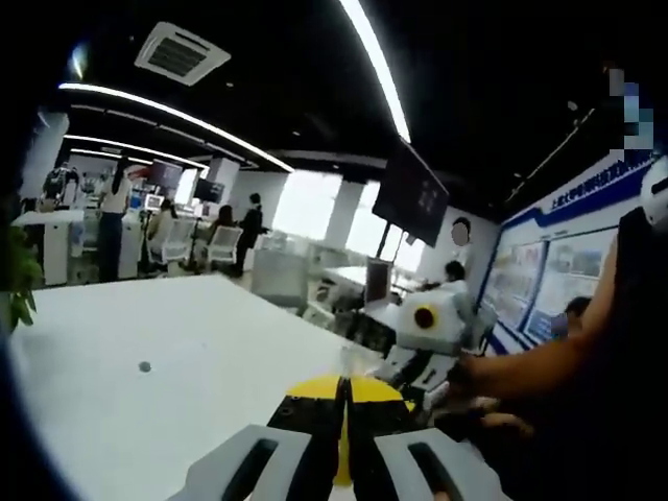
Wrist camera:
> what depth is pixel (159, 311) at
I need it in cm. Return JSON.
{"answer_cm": 56.2}
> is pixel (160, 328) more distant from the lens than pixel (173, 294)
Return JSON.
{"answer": false}
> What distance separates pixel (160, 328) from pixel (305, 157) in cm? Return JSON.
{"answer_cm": 463.3}
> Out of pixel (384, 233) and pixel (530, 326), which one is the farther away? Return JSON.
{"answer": "pixel (530, 326)"}
